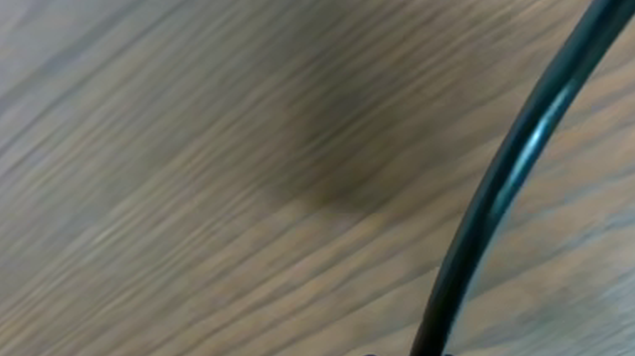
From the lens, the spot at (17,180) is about 28.8 cm away.
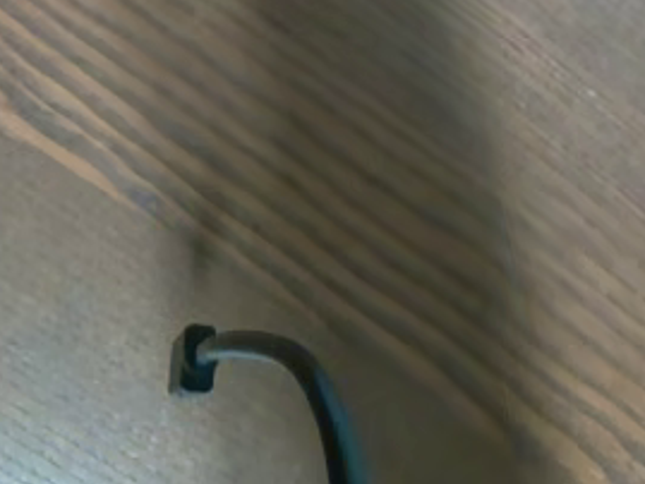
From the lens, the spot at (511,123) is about 29.4 cm away.
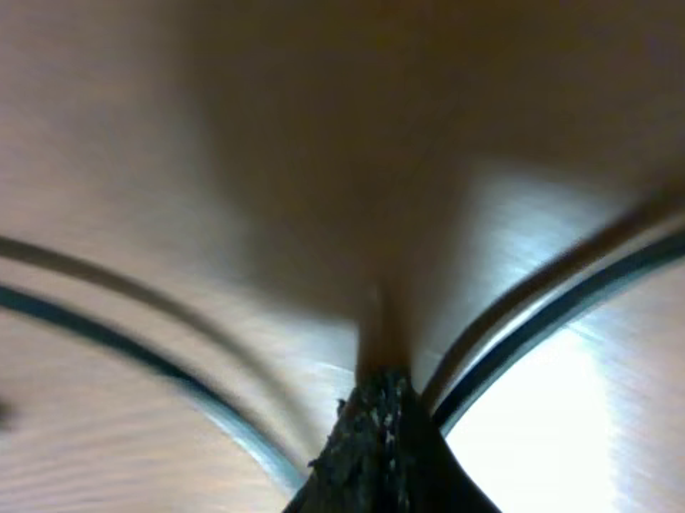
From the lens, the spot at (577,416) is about 9.3 cm away.
